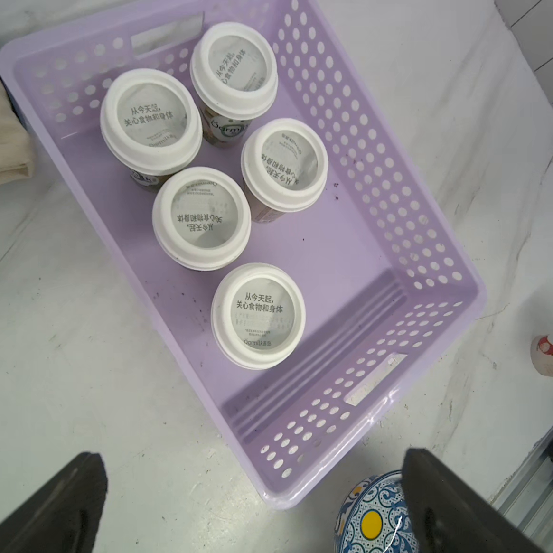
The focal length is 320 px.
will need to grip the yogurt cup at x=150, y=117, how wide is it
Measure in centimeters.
6.8
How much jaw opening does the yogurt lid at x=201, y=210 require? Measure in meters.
0.068
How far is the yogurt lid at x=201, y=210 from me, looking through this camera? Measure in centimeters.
22.6
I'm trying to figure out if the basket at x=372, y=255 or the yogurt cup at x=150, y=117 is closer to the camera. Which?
yogurt cup
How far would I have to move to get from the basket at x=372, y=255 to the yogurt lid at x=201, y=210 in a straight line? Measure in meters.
0.215
